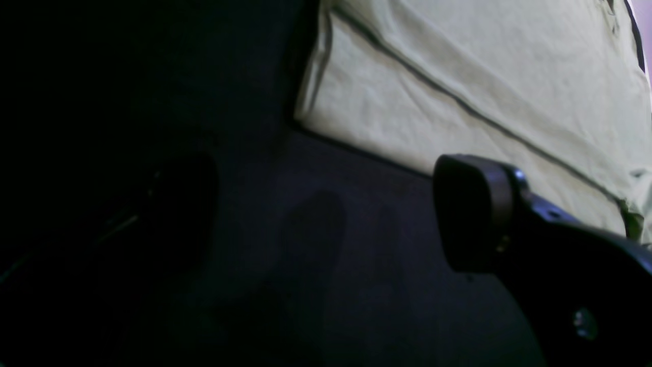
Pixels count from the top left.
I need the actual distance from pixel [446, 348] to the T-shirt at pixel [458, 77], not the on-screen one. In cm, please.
19.2 cm
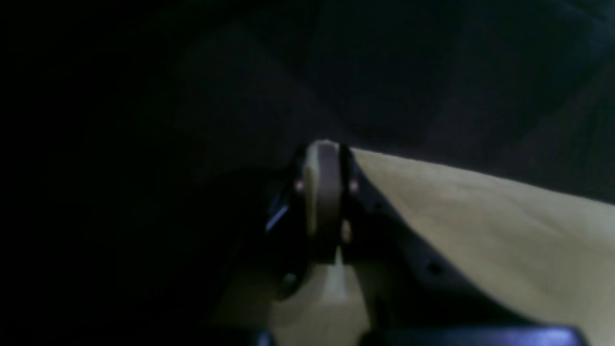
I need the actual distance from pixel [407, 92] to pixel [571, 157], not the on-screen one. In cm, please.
15.3 cm
